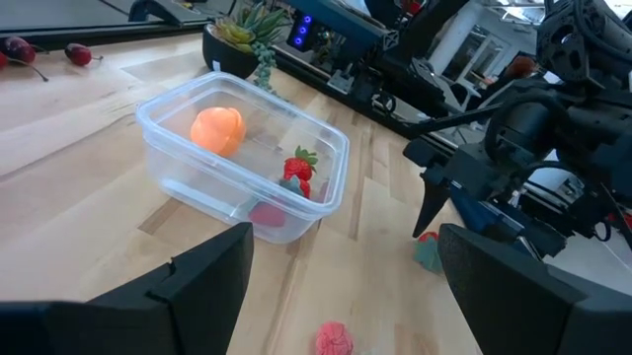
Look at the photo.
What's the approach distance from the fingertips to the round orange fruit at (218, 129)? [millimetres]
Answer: 216 mm.
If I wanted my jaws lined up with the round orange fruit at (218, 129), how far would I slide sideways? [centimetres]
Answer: I'd say 10.9 cm to the left.
